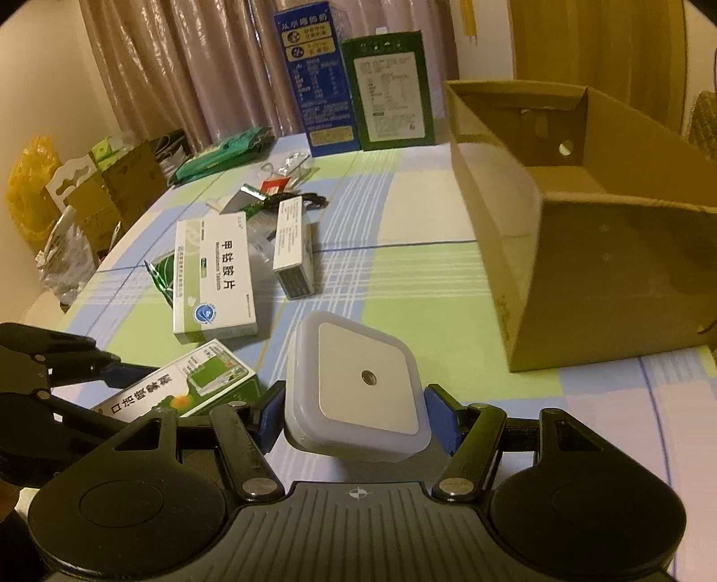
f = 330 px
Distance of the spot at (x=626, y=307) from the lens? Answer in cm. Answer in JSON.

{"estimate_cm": 15.2}

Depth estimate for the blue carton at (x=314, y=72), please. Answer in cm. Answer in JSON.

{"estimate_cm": 43.8}

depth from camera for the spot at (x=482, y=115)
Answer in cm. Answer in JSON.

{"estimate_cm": 36.4}

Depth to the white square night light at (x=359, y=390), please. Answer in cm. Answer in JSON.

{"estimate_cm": 12.2}

